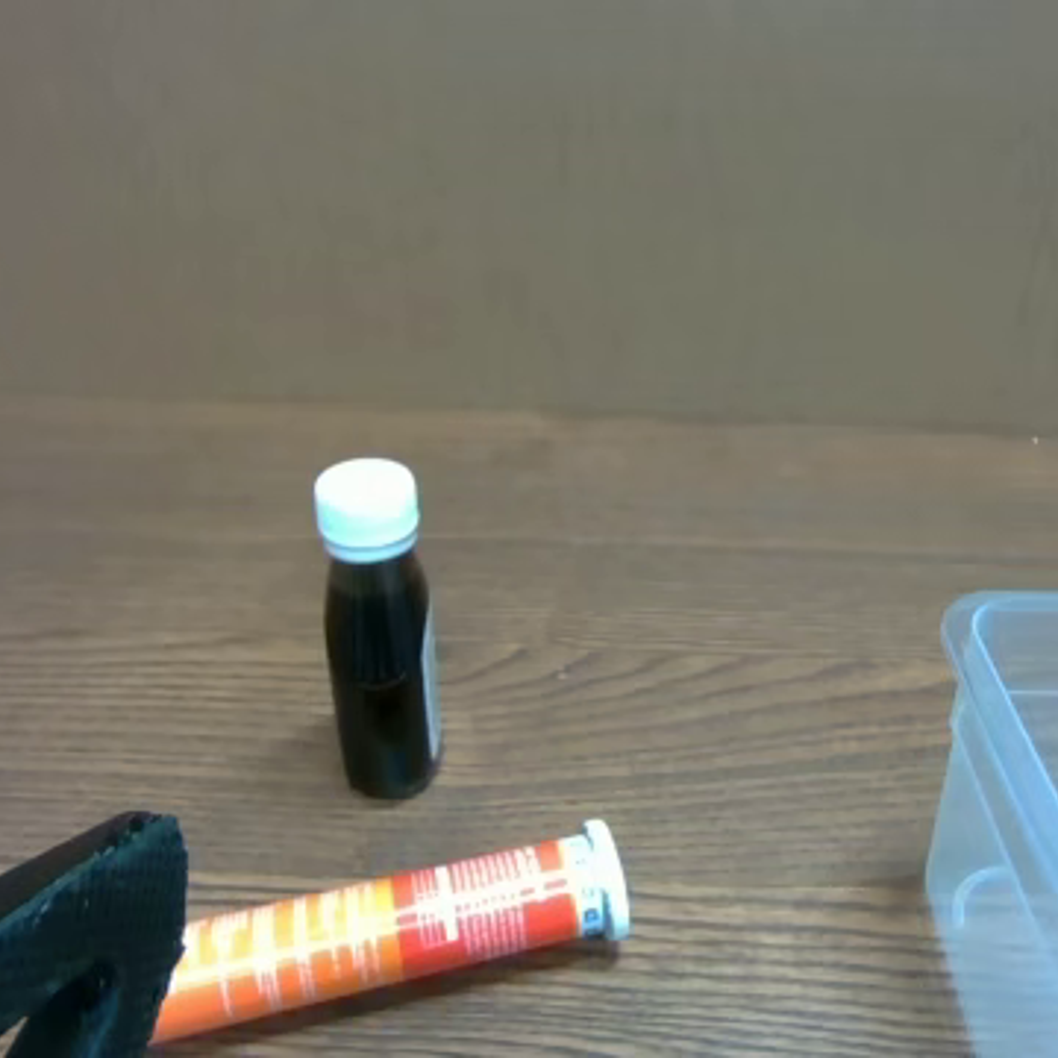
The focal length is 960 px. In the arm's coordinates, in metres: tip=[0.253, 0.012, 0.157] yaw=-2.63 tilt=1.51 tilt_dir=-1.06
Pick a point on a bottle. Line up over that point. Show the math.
Bottle: pixel (377, 618)
Going straight down, the gripper lands: below the image
Gap right in the image ≈ -0.075 m
Gap up in the image ≈ 0.174 m
Image right, in the arm's axes = (cos(yaw), sin(yaw)) = (cos(-2.63), sin(-2.63)) = (-0.872, -0.490)
Image up, in the arm's axes = (-sin(yaw), cos(yaw)) = (0.490, -0.872)
Move = gap right × image right + gap up × image up = -0.075 × (-0.872, -0.490) + 0.174 × (0.490, -0.872) = (0.151, -0.115) m
Goal = tip + move = (0.253, 0.012) + (0.151, -0.115) = (0.404, -0.103) m
Distance to move = √(0.151² + (-0.115)²) = 0.190 m
Lined up before the move (within 0.02 m)? 0.190 ≥ 0.02, so no
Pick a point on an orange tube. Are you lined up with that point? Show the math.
Orange tube: pixel (292, 953)
Going straight down, the gripper lands: below the image
Gap right in the image ≈ -0.082 m
Gap up in the image ≈ 0.094 m
Image right, in the arm's axes = (cos(yaw), sin(yaw)) = (cos(-2.63), sin(-2.63)) = (-0.872, -0.490)
Image up, in the arm's axes = (-sin(yaw), cos(yaw)) = (0.490, -0.872)
Move = gap right × image right + gap up × image up = -0.082 × (-0.872, -0.490) + 0.094 × (0.490, -0.872) = (0.118, -0.042) m
Goal = tip + move = (0.253, 0.012) + (0.118, -0.042) = (0.371, -0.030) m
Distance to move = √(0.118² + (-0.042)²) = 0.125 m
Lined up (within 0.02 m)? 0.125 ≥ 0.02, so no
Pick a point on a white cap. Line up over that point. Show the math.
White cap: pixel (362, 486)
Going straight down, the gripper lands: below the image
Gap right in the image ≈ -0.080 m
Gap up in the image ≈ 0.188 m
Image right, in the arm's axes = (cos(yaw), sin(yaw)) = (cos(-2.63), sin(-2.63)) = (-0.872, -0.490)
Image up, in the arm's axes = (-sin(yaw), cos(yaw)) = (0.490, -0.872)
Move = gap right × image right + gap up × image up = -0.080 × (-0.872, -0.490) + 0.188 × (0.490, -0.872) = (0.162, -0.125) m
Goal = tip + move = (0.253, 0.012) + (0.162, -0.125) = (0.415, -0.113) m
Distance to move = √(0.162² + (-0.125)²) = 0.205 m
Lined up before the move (within 0.02 m)? 0.205 ≥ 0.02, so no
